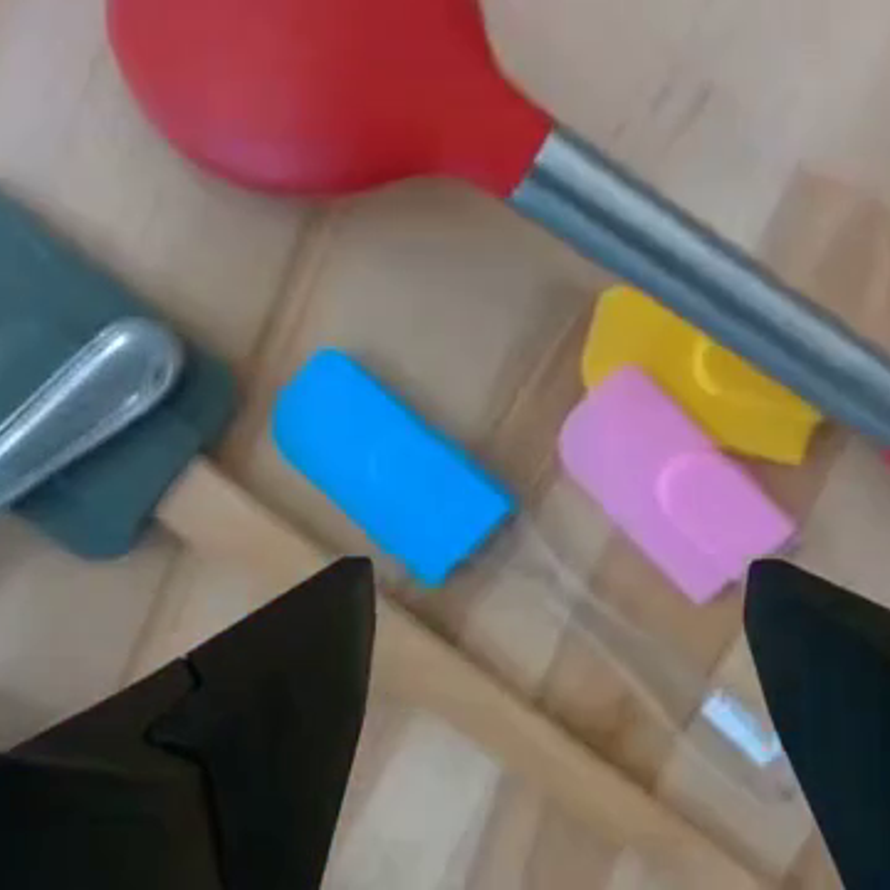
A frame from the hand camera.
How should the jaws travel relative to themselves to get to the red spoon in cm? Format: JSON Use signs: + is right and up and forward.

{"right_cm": -4.1, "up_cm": 6.7, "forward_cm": 6.7}

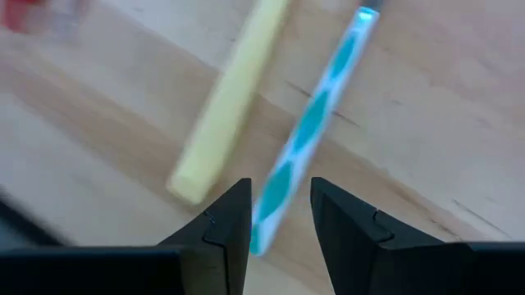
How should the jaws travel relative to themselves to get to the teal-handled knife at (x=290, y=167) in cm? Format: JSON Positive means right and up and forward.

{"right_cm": 0.2, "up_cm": 0.5, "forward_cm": 1.2}

